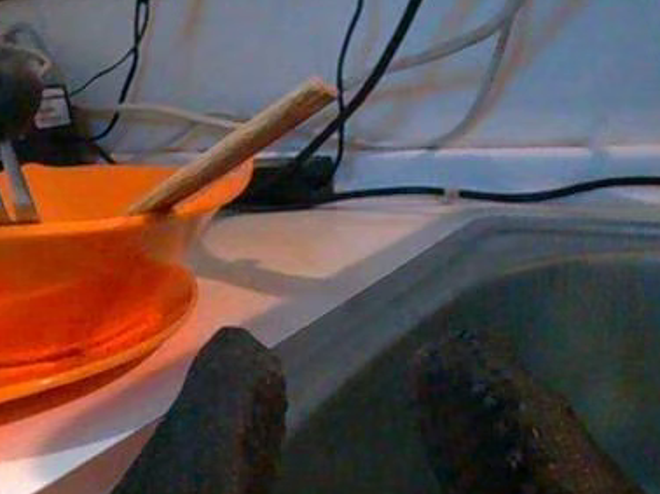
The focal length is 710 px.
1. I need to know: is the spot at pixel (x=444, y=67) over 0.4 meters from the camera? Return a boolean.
true
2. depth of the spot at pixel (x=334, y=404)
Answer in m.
The spot at pixel (x=334, y=404) sits about 0.256 meters away.
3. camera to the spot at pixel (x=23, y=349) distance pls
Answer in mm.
The spot at pixel (x=23, y=349) sits about 248 millimeters away.
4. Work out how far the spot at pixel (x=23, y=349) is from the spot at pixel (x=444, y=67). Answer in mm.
354 millimeters
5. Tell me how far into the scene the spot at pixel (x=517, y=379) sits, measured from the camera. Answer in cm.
The depth is 8.3 centimeters.
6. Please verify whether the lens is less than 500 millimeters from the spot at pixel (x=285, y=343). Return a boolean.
true
